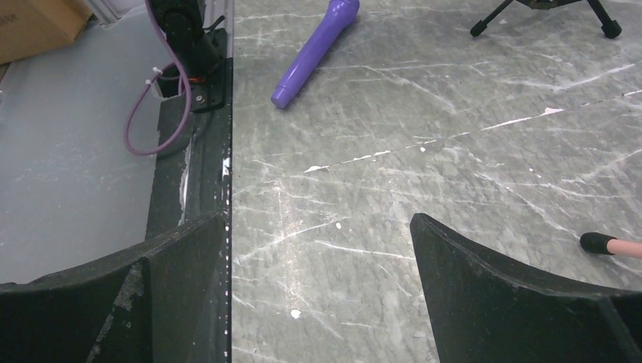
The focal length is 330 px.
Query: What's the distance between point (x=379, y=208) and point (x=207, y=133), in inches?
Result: Taking depth into account, point (x=379, y=208) and point (x=207, y=133) are 11.5 in apart.
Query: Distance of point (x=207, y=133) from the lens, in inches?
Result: In camera coordinates, point (x=207, y=133) has a depth of 19.8 in.
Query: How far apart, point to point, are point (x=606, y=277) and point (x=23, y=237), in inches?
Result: distance from point (x=606, y=277) to point (x=23, y=237) is roughly 28.6 in
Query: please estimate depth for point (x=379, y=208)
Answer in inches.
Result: The camera sees point (x=379, y=208) at a depth of 15.2 in.
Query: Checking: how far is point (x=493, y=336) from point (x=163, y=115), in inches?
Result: Point (x=493, y=336) and point (x=163, y=115) sit about 22.7 in from each other.
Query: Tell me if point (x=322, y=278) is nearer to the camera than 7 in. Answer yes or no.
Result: no
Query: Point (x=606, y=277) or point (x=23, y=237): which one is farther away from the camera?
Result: Of the two, point (x=606, y=277) and point (x=23, y=237), the farther is point (x=23, y=237).
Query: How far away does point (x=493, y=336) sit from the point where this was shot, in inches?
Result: The camera sees point (x=493, y=336) at a depth of 3.0 in.
